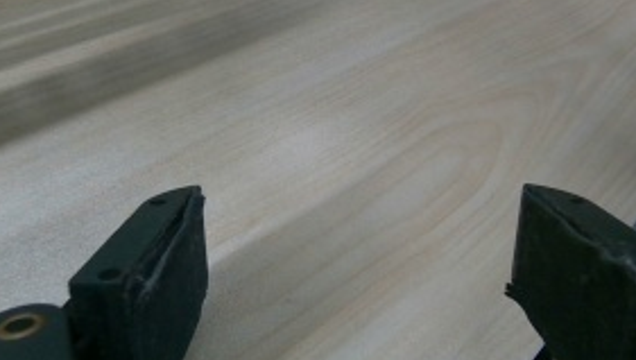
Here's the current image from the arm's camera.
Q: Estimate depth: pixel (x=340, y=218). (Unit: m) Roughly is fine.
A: 0.15 m
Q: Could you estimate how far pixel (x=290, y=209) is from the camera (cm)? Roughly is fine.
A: 14 cm
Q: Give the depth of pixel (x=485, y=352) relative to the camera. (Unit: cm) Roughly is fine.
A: 14 cm
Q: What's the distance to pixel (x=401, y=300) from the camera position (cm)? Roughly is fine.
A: 14 cm
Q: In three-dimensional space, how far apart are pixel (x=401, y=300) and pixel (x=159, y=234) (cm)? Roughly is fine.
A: 9 cm
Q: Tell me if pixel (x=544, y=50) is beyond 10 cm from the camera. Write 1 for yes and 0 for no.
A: 1
